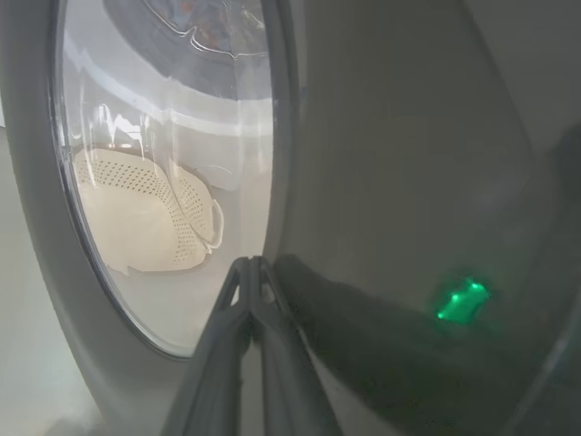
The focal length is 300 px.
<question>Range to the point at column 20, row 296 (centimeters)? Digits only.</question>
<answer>43.6</answer>
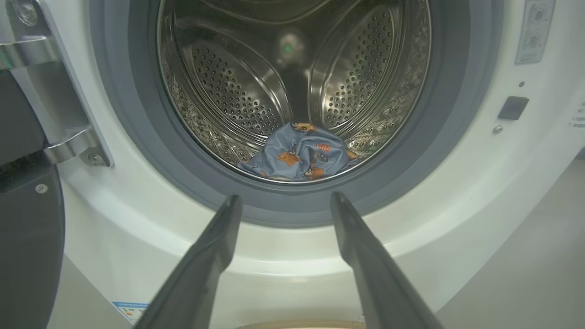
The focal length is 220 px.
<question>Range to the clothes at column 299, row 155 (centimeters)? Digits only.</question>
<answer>34.3</answer>
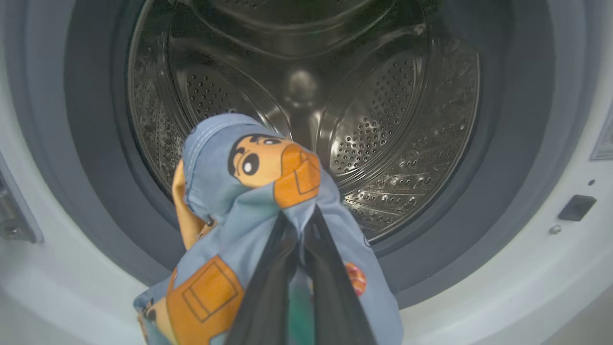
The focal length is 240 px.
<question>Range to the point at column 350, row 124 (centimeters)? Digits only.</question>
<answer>45.1</answer>
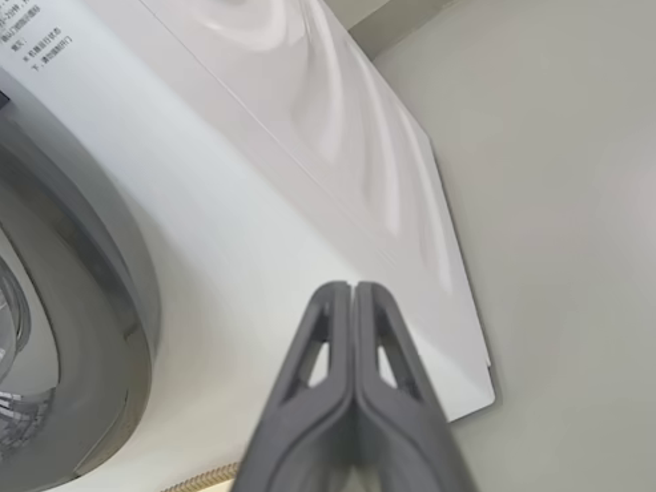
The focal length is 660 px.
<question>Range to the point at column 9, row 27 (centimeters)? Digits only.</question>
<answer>30.6</answer>
